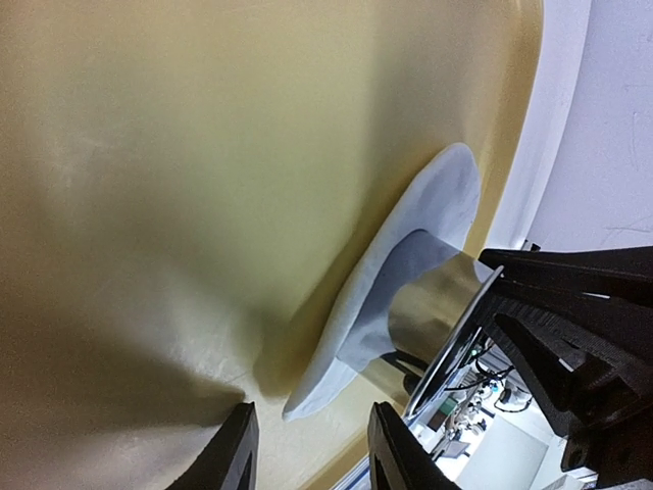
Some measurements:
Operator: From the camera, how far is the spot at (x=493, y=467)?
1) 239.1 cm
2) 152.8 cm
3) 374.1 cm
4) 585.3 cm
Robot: 3) 374.1 cm
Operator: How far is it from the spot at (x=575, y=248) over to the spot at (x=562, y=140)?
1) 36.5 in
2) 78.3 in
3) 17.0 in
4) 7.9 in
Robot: 4) 7.9 in
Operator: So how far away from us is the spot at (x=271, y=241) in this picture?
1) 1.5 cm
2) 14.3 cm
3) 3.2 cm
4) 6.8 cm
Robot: 4) 6.8 cm
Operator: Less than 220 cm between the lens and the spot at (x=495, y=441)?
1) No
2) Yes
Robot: 1) No
